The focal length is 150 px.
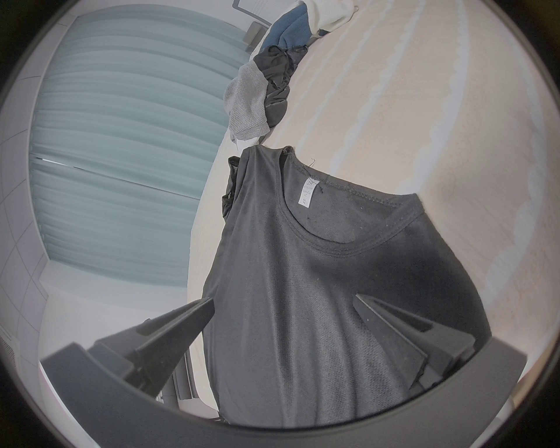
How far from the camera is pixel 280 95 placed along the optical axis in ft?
0.871

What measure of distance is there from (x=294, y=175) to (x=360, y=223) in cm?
10.9

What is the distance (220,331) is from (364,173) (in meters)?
0.412

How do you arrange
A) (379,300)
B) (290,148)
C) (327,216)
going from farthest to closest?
(290,148), (327,216), (379,300)

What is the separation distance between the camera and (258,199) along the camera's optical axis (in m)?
0.227

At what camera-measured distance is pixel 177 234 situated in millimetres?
1645

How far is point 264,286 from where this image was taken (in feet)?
0.604

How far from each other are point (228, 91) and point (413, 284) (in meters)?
0.459

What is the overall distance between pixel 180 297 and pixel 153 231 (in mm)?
1223

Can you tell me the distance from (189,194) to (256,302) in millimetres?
1601

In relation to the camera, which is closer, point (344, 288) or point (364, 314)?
point (364, 314)

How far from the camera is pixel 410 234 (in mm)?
75

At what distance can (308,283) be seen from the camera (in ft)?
0.448

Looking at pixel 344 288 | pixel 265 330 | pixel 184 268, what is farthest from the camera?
pixel 184 268

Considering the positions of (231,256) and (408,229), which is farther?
(231,256)

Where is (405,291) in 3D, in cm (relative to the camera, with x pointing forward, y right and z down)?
(7.1, 7.8, 4.1)

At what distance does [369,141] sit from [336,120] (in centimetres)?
6.1

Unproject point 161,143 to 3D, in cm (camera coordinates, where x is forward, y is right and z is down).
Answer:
(105.2, -107.0, -73.4)

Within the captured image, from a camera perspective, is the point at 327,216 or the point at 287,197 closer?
the point at 327,216

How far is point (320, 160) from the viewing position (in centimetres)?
16.1

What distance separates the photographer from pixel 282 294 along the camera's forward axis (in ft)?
0.513

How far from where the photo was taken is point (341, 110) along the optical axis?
0.144 metres

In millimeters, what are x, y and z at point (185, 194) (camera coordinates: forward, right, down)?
(1415, -991, -318)
